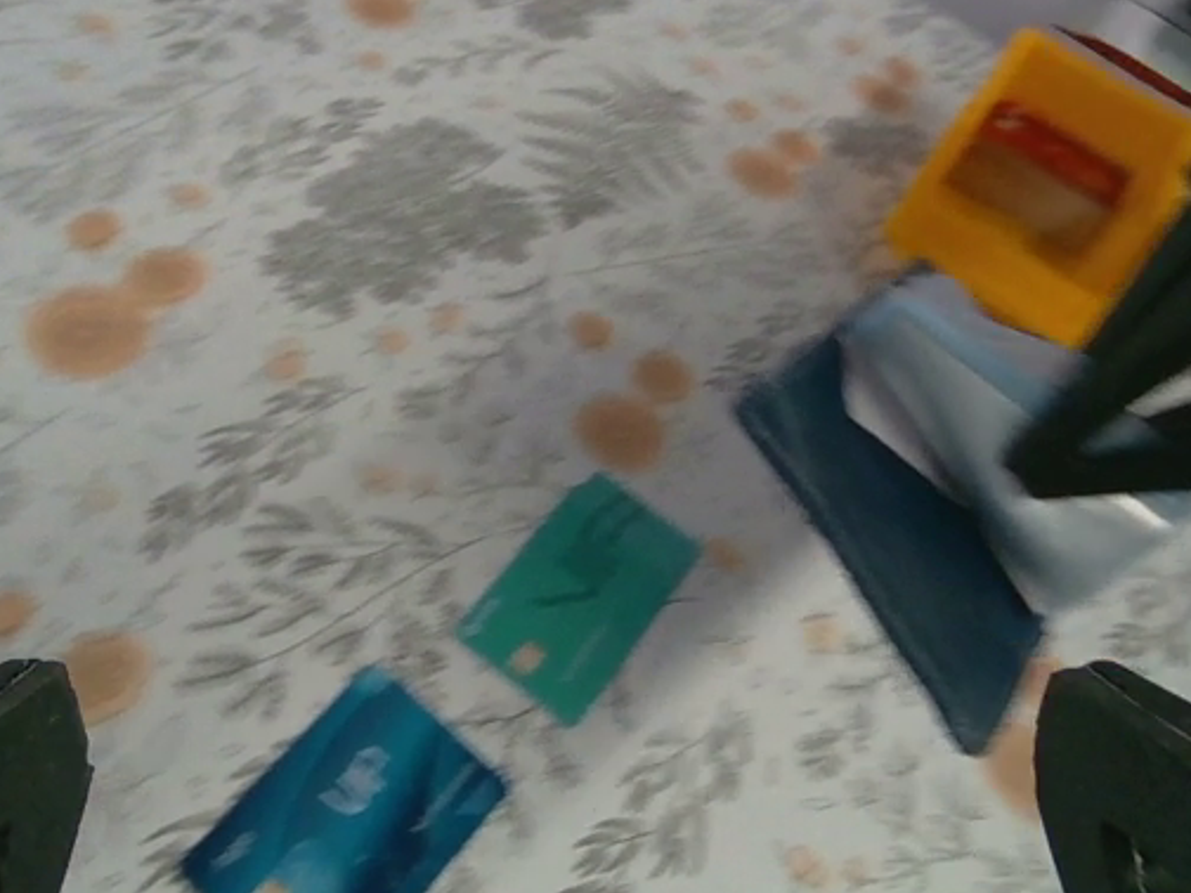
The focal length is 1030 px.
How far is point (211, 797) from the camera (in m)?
0.310
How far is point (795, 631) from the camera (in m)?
0.398
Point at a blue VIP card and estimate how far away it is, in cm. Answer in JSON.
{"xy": [360, 813], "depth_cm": 31.7}
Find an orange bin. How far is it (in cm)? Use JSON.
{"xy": [1050, 190], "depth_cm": 58.4}
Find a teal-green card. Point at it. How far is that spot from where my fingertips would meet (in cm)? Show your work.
Where the fingertips would meet: at (562, 721), depth ≈ 9.5 cm
Teal-green card: at (556, 624), depth ≈ 37.4 cm
Forward = object depth − fingertip depth = 37.4 − 9.5 = 27.9 cm
Right of the fingertips ≈ 0.3 cm
Down from the fingertips ≈ 6.6 cm
Total distance = √(forward² + right² + down²) = √(27.9² + 0.3² + 6.6²) = 28.7 cm
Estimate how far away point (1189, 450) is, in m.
0.241
